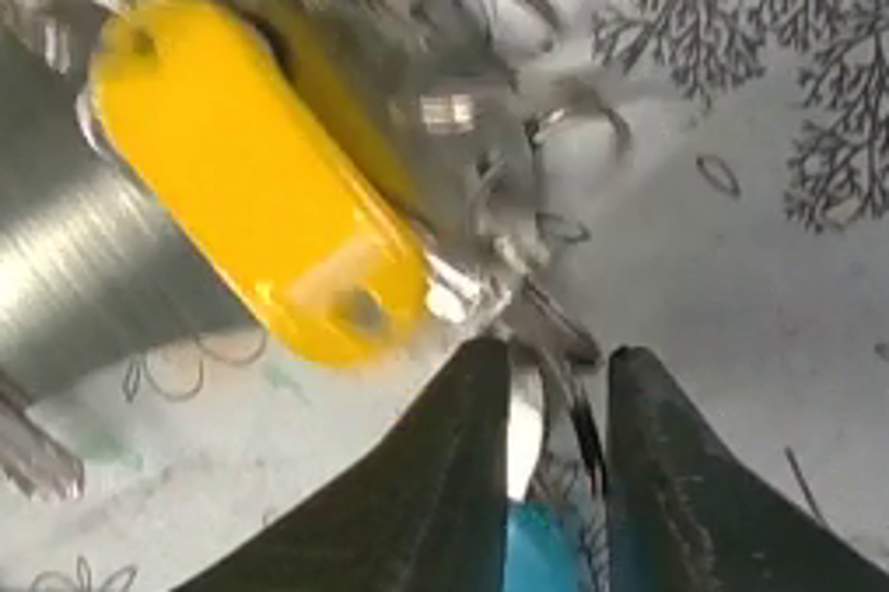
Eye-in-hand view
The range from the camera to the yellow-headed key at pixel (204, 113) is 131 millimeters.
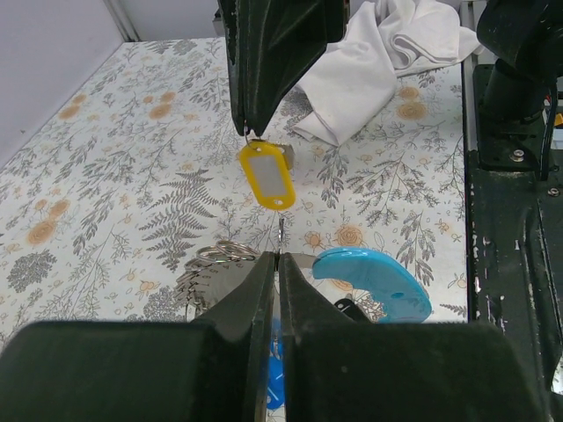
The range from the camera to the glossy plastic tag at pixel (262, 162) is 159 millimeters.
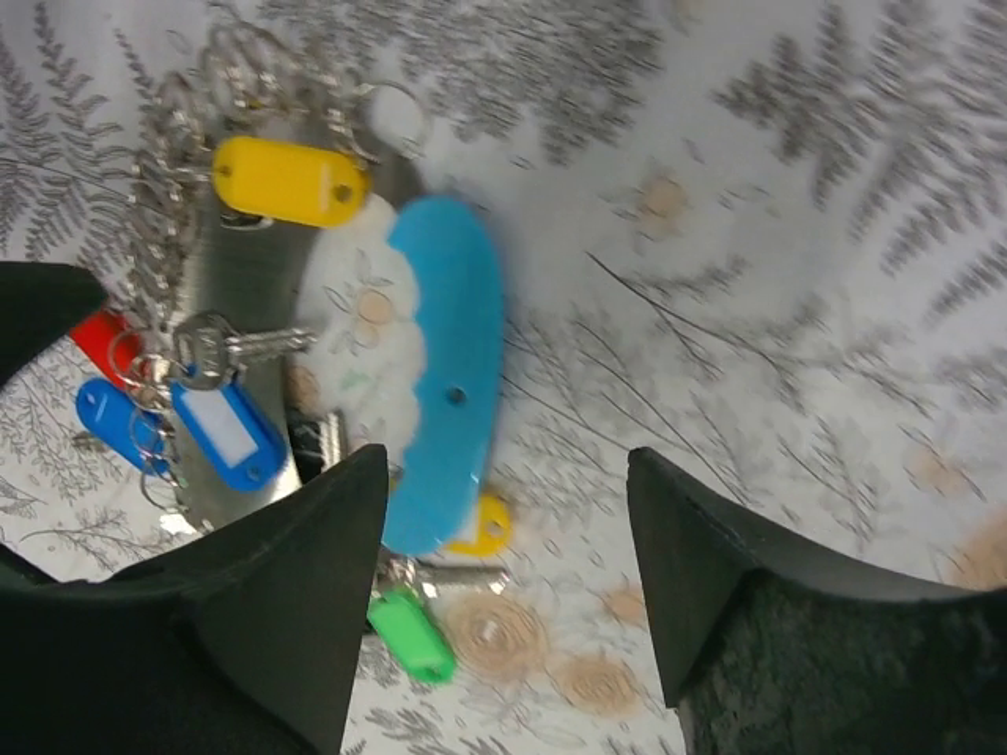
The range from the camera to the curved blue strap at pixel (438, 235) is 178 millimeters.
